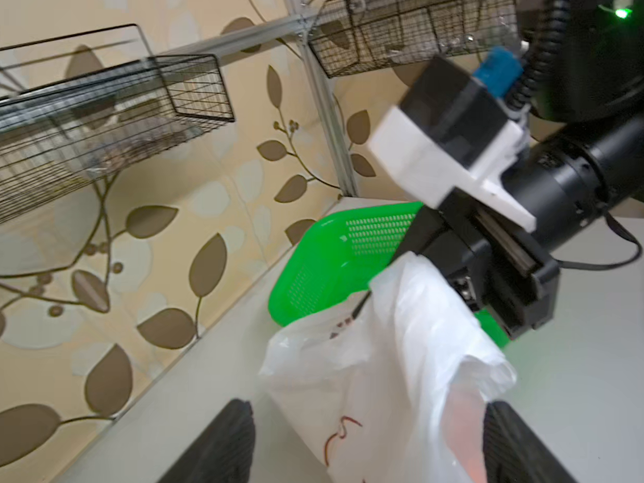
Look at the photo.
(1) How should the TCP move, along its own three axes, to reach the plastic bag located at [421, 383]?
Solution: The hand-frame displacement from the fingertips to the plastic bag located at [421, 383] is 2.1 centimeters right, 3.2 centimeters down and 3.7 centimeters forward.
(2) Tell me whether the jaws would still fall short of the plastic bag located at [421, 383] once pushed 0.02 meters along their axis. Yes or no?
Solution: Yes
